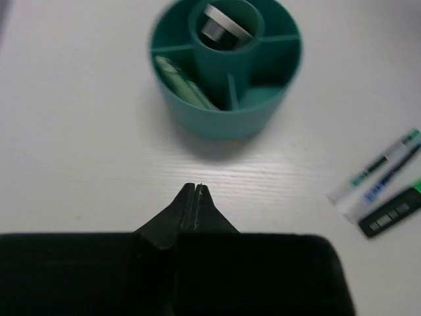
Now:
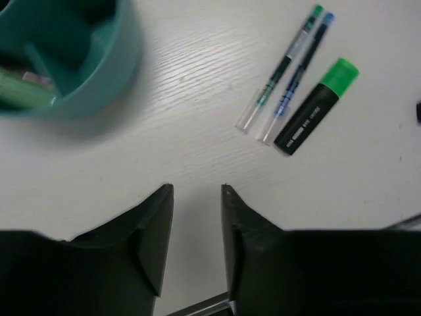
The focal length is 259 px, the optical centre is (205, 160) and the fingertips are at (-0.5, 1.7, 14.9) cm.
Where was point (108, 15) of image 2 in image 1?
[271, 85]
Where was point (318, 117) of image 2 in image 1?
[405, 213]
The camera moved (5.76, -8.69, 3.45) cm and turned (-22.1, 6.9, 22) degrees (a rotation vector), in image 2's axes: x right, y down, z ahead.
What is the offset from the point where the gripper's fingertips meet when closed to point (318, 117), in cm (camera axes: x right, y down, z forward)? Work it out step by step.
Match in image 1: (405, 213)
Lens distortion: small
Corrected for the turn = (405, 213) rotated by (22.1, -6.9, -22) degrees = (354, 43)
Parallax in y = 43 − 117 = -74 px
Pixels from centre = 43 − 160 = -117 px
Depth = (focal length × move down − pixels from centre × move ahead) ÷ parallax = (259 × (-8.69) − (-117) × 3.45) ÷ (-74) = (-2250.71 − (-403.65)) ÷ (-74) = -1847.06 ÷ (-74) = 25.0 cm
Right of the camera = (x − centre x) × depth ÷ focal length = (318 − 205) × 25.0 ÷ 259 = 10.9 cm
Down from the camera = (y − centre y) × depth ÷ focal length = (117 − 160) × 25.0 ÷ 259 = -4.2 cm
Offset = (right, down, depth) − fingertips = (10.9, -4.2, 25.0) − (-0.5, 1.7, 14.9) = (11.4, -5.9, 10.1) cm
Is that point where the fingertips would close? no
